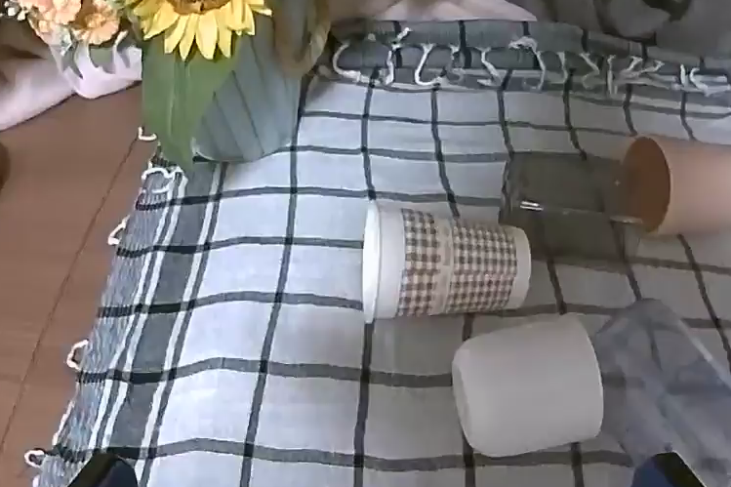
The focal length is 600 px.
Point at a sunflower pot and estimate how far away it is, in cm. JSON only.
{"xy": [236, 104], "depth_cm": 42.8}
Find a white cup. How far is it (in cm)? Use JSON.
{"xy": [529, 385], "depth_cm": 27.5}
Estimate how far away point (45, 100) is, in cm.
55.9
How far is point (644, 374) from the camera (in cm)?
27.5
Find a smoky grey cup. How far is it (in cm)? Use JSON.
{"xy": [563, 202], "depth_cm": 43.8}
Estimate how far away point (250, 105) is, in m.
0.435
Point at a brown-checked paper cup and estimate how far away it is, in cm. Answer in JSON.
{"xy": [446, 261], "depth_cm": 33.1}
